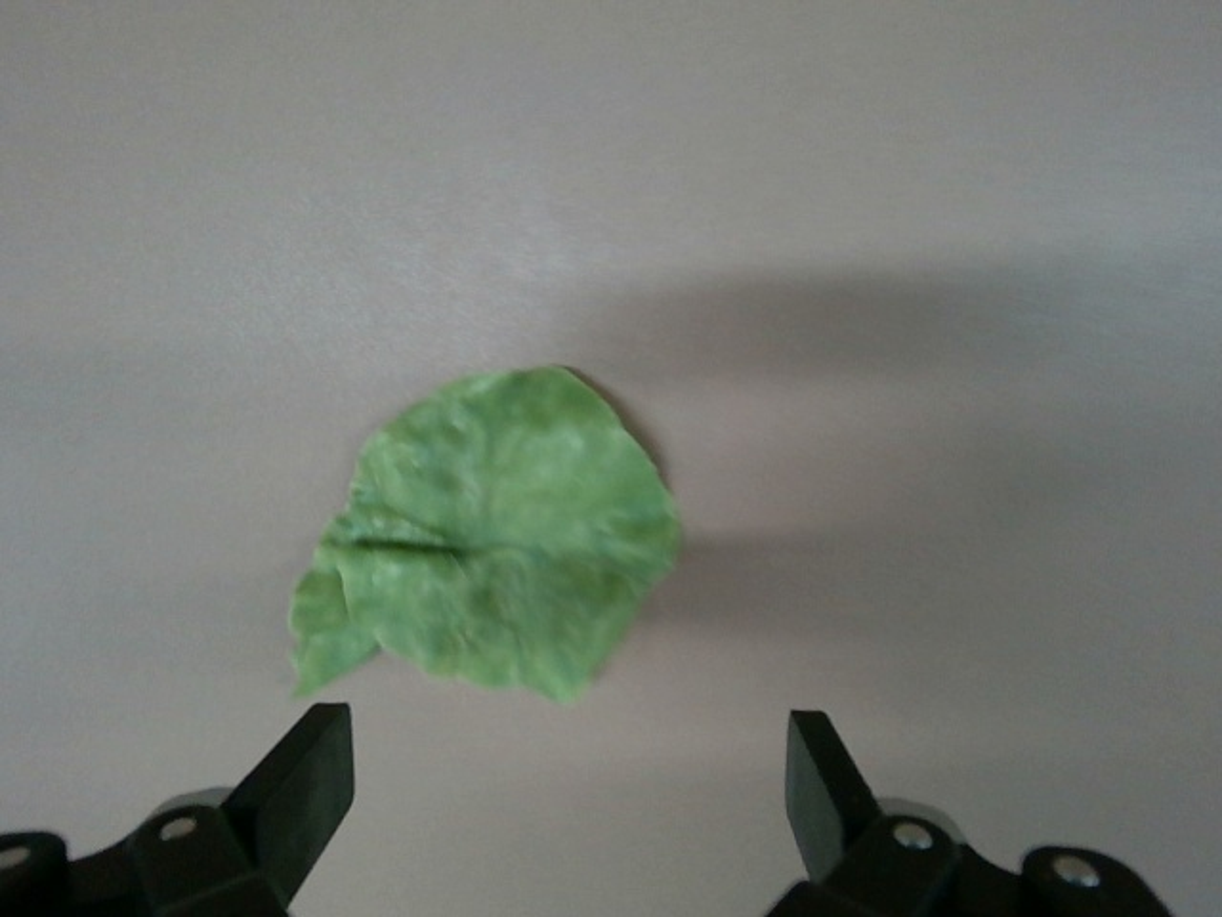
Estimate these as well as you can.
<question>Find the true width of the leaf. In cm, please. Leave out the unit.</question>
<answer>12.6</answer>
